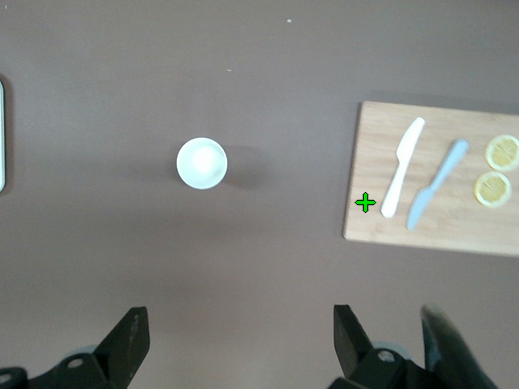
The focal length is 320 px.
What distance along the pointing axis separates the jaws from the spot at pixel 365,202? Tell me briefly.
Approx. 14.9 inches.

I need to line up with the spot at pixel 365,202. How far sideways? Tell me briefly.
Estimate: 7.6 inches right.

